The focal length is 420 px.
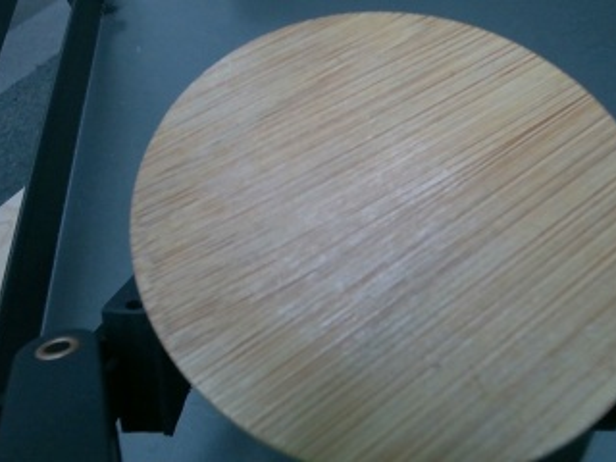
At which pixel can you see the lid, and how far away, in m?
(401, 231), 0.060 m

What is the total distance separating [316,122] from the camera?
0.067m

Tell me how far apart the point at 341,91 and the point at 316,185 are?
1.8cm

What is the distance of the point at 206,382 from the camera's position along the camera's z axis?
0.053 metres

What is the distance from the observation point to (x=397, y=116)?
6.7 centimetres

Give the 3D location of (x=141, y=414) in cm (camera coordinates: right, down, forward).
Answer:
(-3.1, 3.5, 7.8)

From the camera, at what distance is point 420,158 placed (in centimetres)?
6.4

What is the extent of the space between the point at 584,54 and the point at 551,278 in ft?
0.750

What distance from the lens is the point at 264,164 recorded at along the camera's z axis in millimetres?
65

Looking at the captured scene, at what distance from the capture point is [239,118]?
6.8 cm

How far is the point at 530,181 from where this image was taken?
6.3 centimetres

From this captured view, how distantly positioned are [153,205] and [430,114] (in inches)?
1.80

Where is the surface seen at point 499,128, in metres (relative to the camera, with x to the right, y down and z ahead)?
(0.031, -0.016, 0.066)

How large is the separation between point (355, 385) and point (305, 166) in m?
0.032

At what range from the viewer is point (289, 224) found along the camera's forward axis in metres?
0.061
